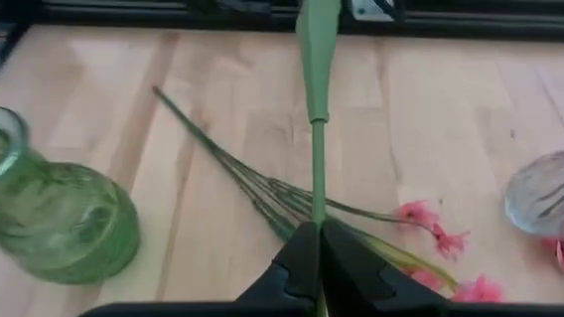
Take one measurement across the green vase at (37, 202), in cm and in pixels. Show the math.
Actual span ≈ 5.9 cm
Edge pixels: (4, 251), (65, 163)
Span in pixels = √((65 - 4)² + (251 - 163)²) = 107 px
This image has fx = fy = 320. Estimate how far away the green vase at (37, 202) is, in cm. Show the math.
Depth = focal length · actual span / span in pixels = 320 · 5.9 / 107 = 17.6 cm
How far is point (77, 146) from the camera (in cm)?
30.0
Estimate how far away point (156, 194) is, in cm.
27.7
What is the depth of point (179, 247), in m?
0.25
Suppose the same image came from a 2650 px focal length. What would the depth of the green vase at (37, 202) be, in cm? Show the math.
Depth = focal length · actual span / span in pixels = 2650 · 5.9 / 107 = 146.1 cm
